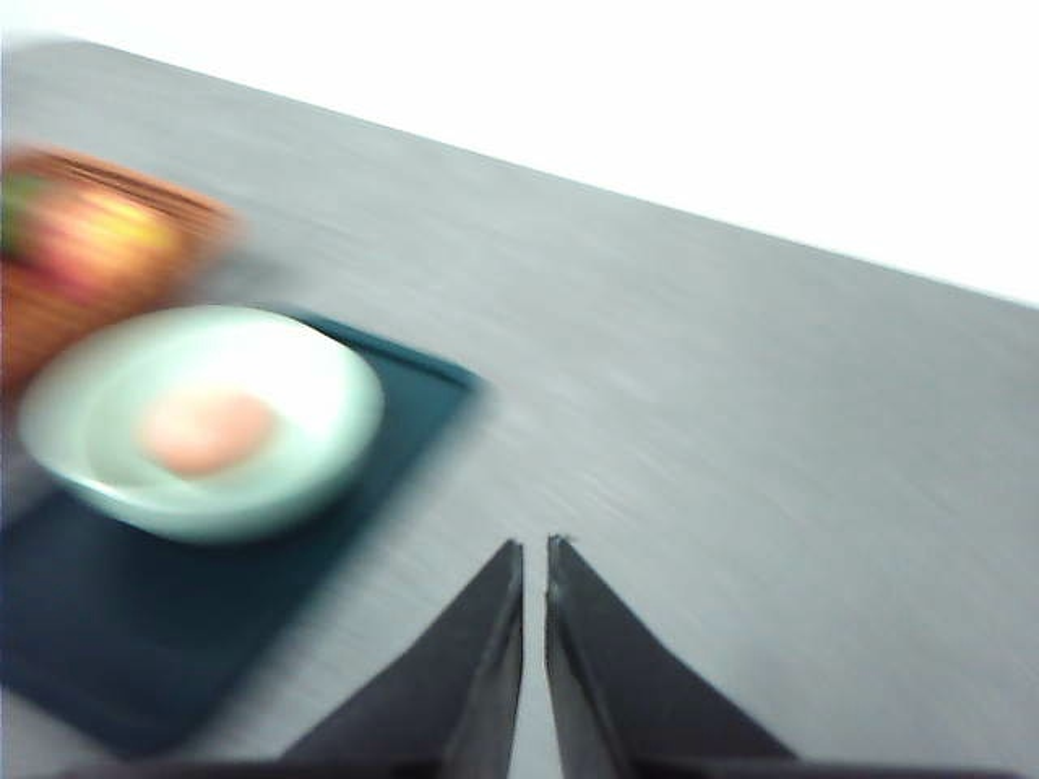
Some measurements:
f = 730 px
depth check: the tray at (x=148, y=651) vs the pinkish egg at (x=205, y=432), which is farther The pinkish egg.
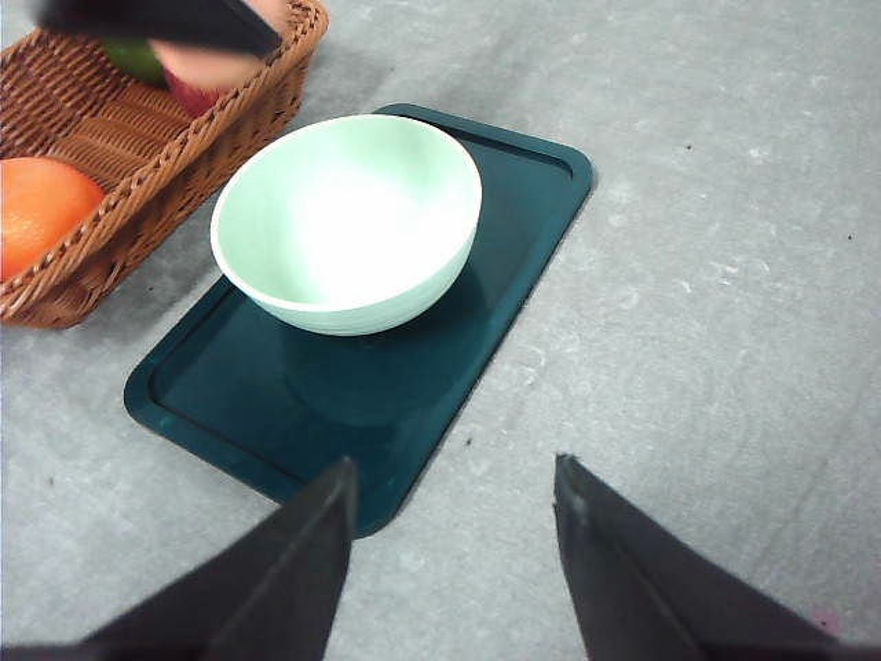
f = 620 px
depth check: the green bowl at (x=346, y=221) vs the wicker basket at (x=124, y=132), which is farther The wicker basket.
